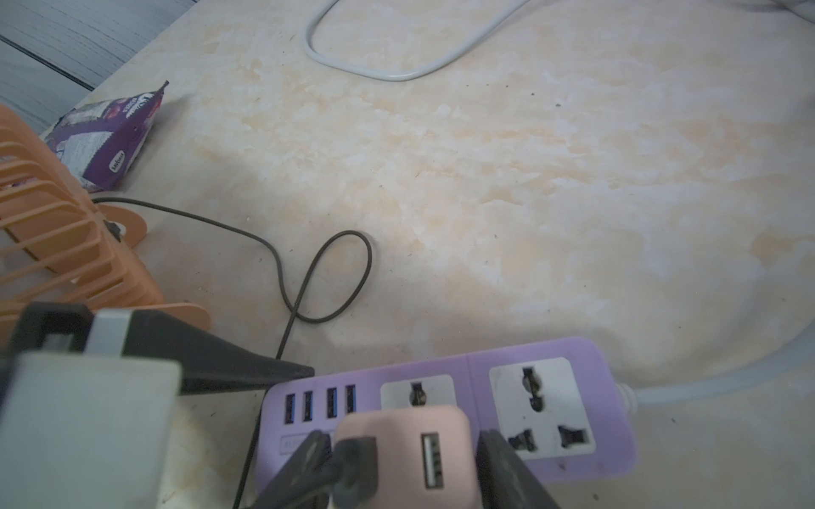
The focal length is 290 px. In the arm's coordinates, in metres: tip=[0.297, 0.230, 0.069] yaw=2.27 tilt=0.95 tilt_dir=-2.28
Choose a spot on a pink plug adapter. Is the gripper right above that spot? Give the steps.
Pink plug adapter: pixel (425, 457)
Where the gripper would land: (405, 428)
Offset right in the picture ≈ 0.009 m
Offset up in the picture ≈ -0.006 m
Picture right, in the arm's axes = (cos(yaw), sin(yaw)) = (cos(2.27), sin(2.27)) = (-0.644, 0.765)
Picture up, in the arm's axes = (-sin(yaw), cos(yaw)) = (-0.765, -0.644)
Move = offset right · picture right + offset up · picture up = 0.009 · (-0.644, 0.765) + (-0.006) · (-0.765, -0.644) = (-0.001, 0.011) m
Goal = tip + move = (0.297, 0.230) + (-0.001, 0.011) = (0.296, 0.241) m
Distance to move = √((-0.001)² + 0.011²) = 0.011 m
Lined up (within 0.02 m)? 0.011 < 0.02, so yes
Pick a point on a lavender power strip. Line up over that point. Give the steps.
Lavender power strip: pixel (558, 414)
Where the gripper would land: (405, 428)
Offset right in the picture ≈ 0.054 m
Offset up in the picture ≈ 0.005 m
Picture right, in the arm's axes = (cos(yaw), sin(yaw)) = (cos(2.27), sin(2.27)) = (-0.644, 0.765)
Picture up, in the arm's axes = (-sin(yaw), cos(yaw)) = (-0.765, -0.644)
Move = offset right · picture right + offset up · picture up = 0.054 · (-0.644, 0.765) + 0.005 · (-0.765, -0.644) = (-0.039, 0.038) m
Goal = tip + move = (0.297, 0.230) + (-0.039, 0.038) = (0.258, 0.268) m
Distance to move = √((-0.039)² + 0.038²) = 0.054 m
Lined up to begin with (within 0.02 m)? 0.054 ≥ 0.02, so no
